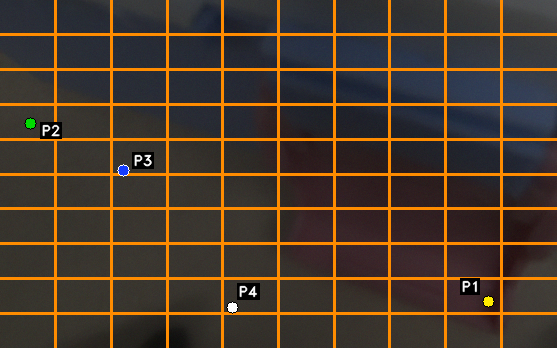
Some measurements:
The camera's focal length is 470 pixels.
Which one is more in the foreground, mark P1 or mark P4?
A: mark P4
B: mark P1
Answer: B: mark P1
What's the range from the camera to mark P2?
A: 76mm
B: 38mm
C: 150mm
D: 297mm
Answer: C: 150mm
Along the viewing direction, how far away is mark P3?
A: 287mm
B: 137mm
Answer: B: 137mm
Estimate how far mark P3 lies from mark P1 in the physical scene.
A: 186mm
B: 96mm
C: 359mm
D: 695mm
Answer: B: 96mm
